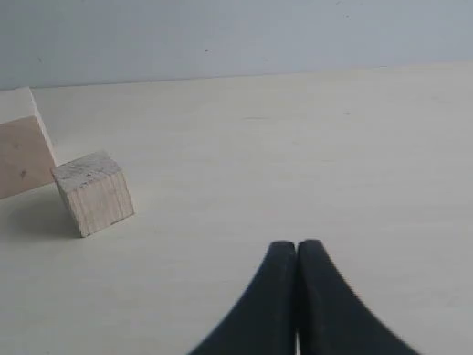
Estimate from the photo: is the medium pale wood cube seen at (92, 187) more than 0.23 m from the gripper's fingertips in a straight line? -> yes
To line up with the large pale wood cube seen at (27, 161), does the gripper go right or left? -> left
